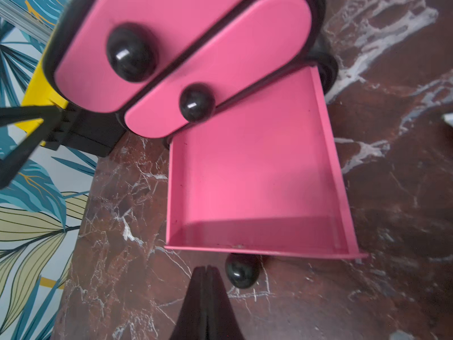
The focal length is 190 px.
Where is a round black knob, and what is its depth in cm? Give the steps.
Pixel: (132, 54)
Edge pixels: (107, 58), (154, 48)
Size in pixels = √((154 - 107)² + (58 - 48)²) = 48 px
Real size ≈ 2.7 cm
Distance from the camera = focal length · real size / size in pixels = 190 · 2.7 / 48 = 10.7 cm
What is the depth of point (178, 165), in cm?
24.1
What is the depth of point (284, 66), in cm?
15.0
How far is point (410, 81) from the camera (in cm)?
14.9
